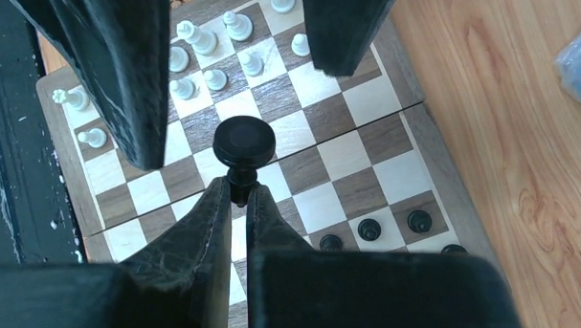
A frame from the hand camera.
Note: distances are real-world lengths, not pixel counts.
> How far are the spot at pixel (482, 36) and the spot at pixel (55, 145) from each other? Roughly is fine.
350 mm.
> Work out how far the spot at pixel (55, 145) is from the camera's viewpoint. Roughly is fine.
333 mm.
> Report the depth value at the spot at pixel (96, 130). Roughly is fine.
322 mm.
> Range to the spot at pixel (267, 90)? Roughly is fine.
306 mm.
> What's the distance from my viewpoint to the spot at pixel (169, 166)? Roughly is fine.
319 mm.
